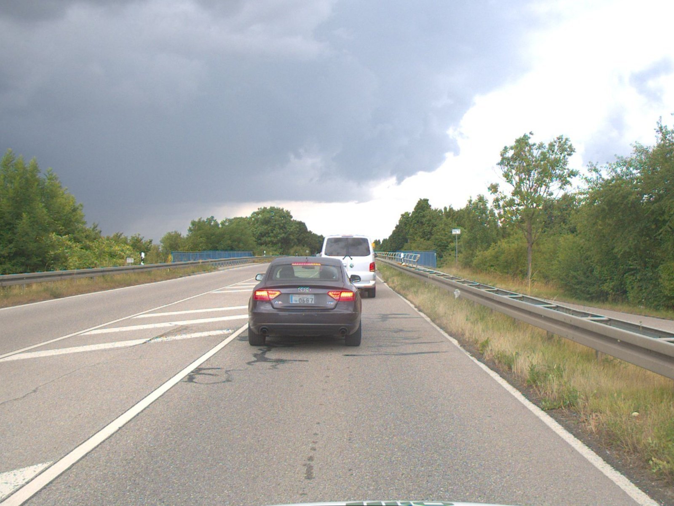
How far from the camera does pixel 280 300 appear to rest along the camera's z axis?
10.2m

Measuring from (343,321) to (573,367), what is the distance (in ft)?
12.0

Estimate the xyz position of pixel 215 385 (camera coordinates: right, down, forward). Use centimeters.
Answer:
(-140, 145, 790)

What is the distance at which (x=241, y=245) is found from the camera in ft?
251

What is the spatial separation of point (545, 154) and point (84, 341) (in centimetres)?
2157

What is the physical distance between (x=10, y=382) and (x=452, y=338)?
697 centimetres

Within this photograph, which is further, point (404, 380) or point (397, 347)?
point (397, 347)

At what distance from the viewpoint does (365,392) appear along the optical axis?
7512 mm

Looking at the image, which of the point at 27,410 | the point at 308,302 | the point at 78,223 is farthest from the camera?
the point at 78,223

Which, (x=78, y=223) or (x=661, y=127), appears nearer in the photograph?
(x=661, y=127)

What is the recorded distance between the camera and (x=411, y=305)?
61.4ft

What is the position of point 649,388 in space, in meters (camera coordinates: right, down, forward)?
(2.92, 1.21, 6.25)

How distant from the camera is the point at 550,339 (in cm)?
1010

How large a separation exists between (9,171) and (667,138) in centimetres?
2440

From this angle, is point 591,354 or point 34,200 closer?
point 591,354

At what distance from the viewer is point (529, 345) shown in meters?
9.28

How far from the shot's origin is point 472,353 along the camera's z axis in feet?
33.7

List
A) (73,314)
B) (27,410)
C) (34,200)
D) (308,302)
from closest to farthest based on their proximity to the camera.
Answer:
(27,410) < (308,302) < (73,314) < (34,200)

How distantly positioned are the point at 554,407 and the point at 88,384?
16.8ft

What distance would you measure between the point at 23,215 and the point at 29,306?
10.8 metres

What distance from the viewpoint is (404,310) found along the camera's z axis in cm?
1752

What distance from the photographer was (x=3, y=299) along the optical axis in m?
19.0

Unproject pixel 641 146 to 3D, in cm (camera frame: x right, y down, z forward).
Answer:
(843, -280, 1848)
